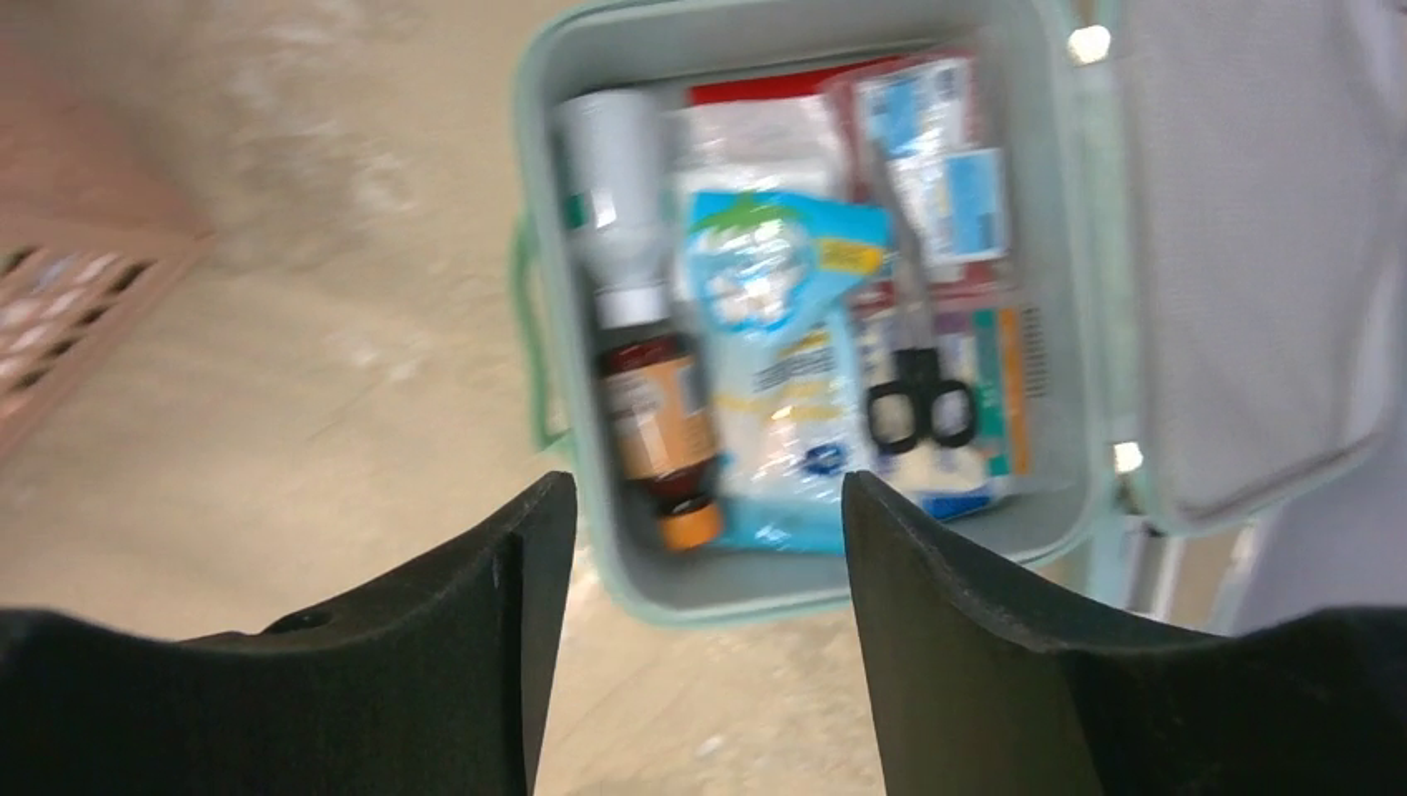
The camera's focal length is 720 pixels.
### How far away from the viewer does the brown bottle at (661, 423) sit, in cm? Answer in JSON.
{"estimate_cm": 32}

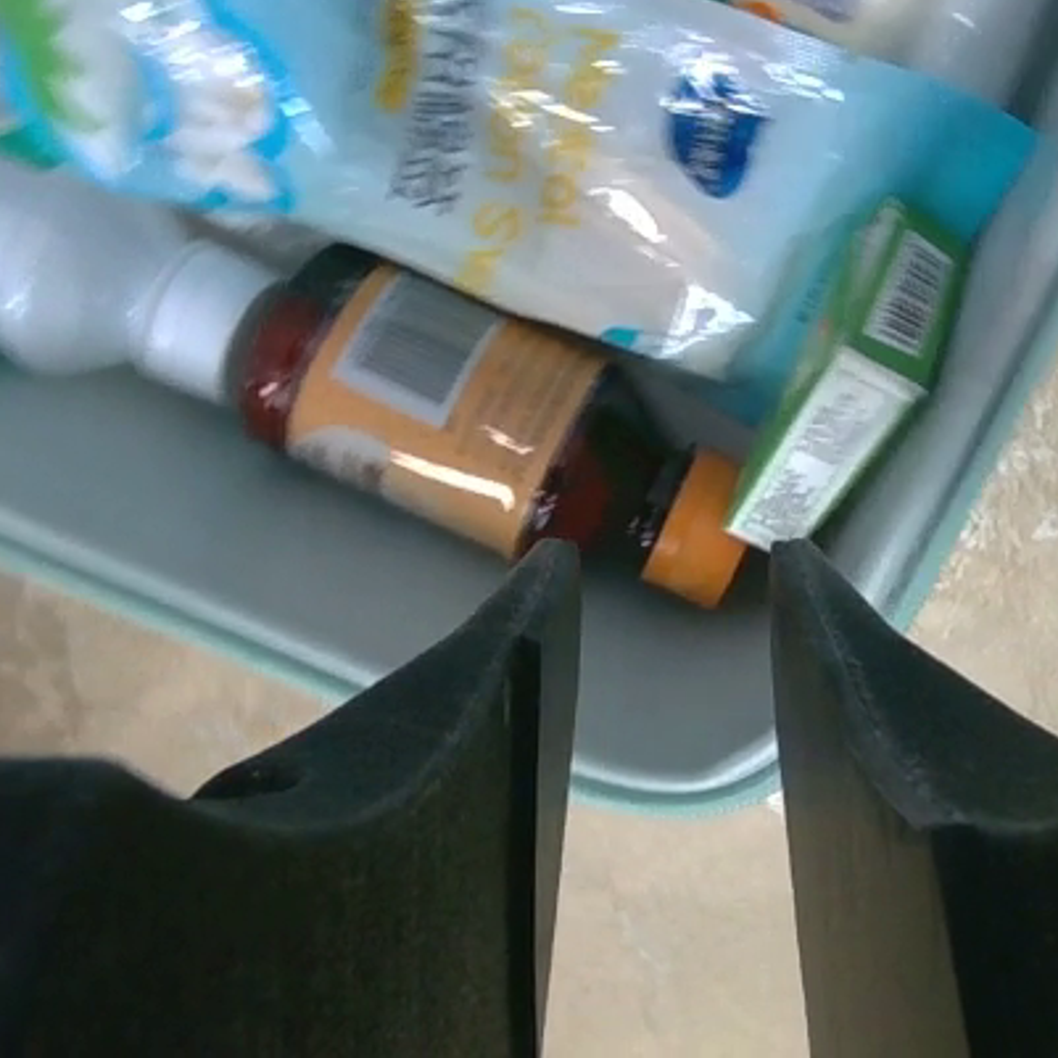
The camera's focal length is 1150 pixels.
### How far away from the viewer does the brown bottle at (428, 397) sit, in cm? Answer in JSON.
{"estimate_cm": 21}

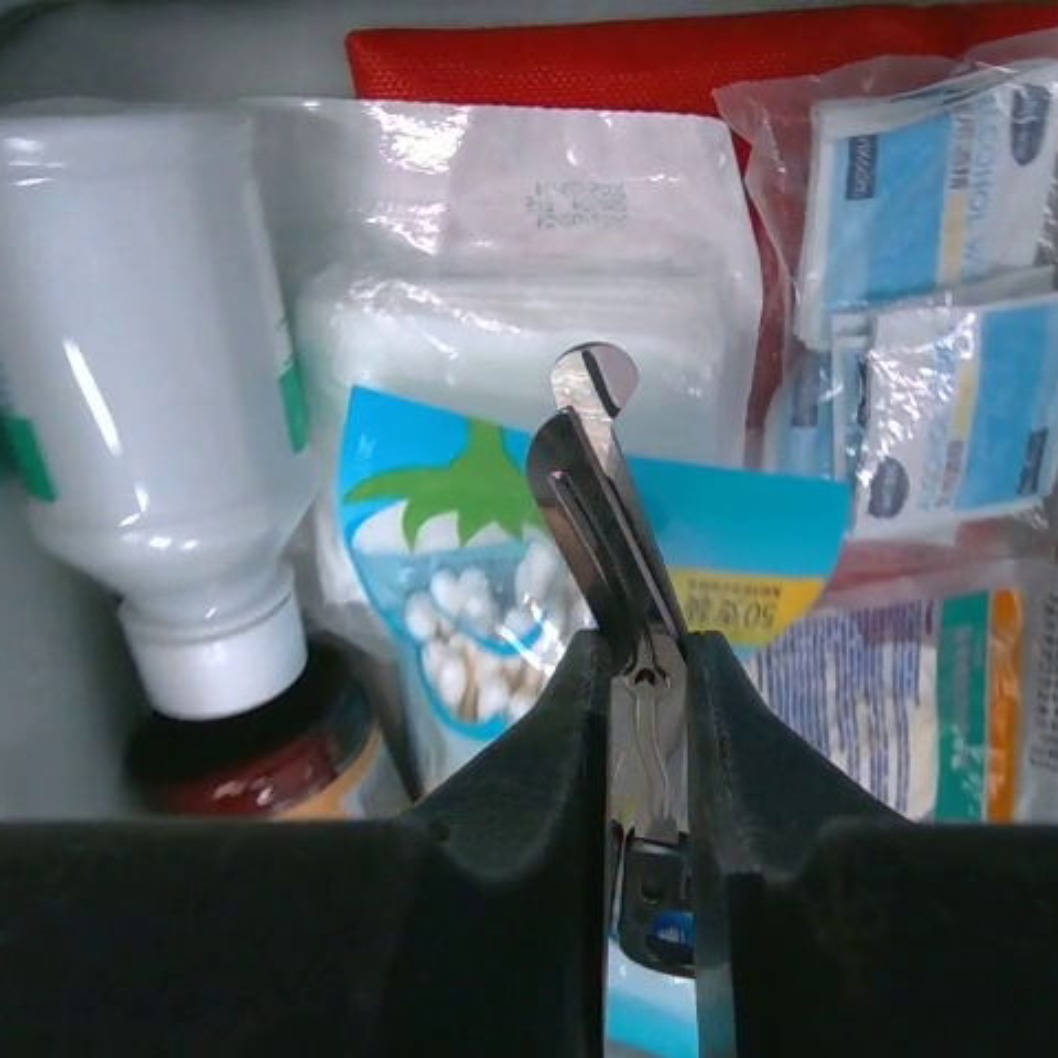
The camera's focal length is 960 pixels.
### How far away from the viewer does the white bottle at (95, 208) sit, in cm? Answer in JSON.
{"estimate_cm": 13}

